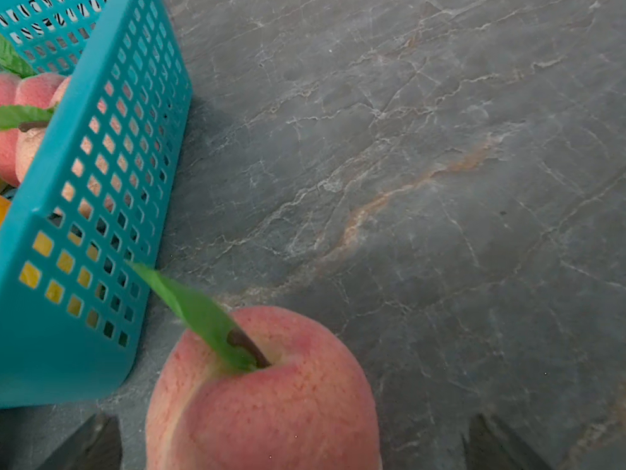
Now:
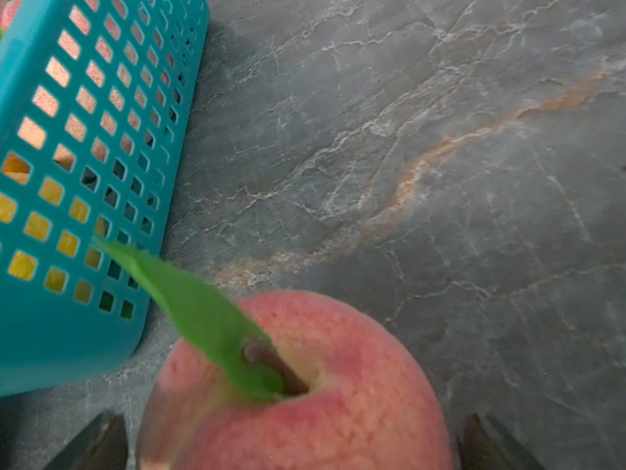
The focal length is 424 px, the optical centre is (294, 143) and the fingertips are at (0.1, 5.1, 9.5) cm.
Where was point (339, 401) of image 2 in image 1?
[294, 368]
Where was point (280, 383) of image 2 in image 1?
[253, 361]
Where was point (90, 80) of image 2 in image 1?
[105, 148]
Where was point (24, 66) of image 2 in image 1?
[72, 138]
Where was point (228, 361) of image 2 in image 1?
[219, 345]
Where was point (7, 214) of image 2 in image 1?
[47, 250]
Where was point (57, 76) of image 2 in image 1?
[84, 146]
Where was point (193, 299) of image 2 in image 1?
[195, 304]
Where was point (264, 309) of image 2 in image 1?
[242, 316]
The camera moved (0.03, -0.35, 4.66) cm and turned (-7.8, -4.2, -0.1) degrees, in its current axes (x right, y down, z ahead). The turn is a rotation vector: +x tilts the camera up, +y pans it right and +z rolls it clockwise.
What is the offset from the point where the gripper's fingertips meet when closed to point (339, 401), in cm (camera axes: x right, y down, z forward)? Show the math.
Same point in image 1: (294, 368)
Lens distortion: small
With the camera's turn undone = (294, 368) rotated by (7.8, 4.2, 0.1) degrees = (324, 299)
Shift in y = 299 - 401 = -102 px
Pixels from centre = 299 - 143 = 156 px
Depth = (focal length * move down - pixels from centre * move ahead) / shift = (424 * (-0.35) - 156 * 4.66) / (-102) = (-148.4 - 726.96) / (-102) = -875.36 / (-102) = 8.6 cm
Right of the camera ≈ 0.9 cm
Down from the camera ≈ 4.9 cm
From the fingertips = (right, down, depth) - fingertips = (0.9, 4.9, 8.6) - (0.1, 5.1, 9.5) = (0.8, -0.2, -0.9) cm
Between the fingers? yes
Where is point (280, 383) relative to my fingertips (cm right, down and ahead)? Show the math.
Same point in image 1: (253, 361)
Lens distortion: small
With the camera's turn undone = (253, 361) rotated by (7.8, 4.2, 0.1) degrees = (285, 292)
Shift in y = 292 - 383 = -91 px
Pixels from centre = 292 - 143 = 149 px
Depth = (focal length * move down - pixels from centre * move ahead) / shift = (424 * (-0.35) - 149 * 4.66) / (-91) = (-148.4 - 694.34) / (-91) = -842.74 / (-91) = 9.3 cm
Right of the camera ≈ -0.3 cm
Down from the camera ≈ 4.9 cm
From the fingertips = (right, down, depth) - fingertips = (-0.3, 4.9, 9.3) - (0.1, 5.1, 9.5) = (-0.4, -0.2, -0.2) cm
Between the fingers? yes
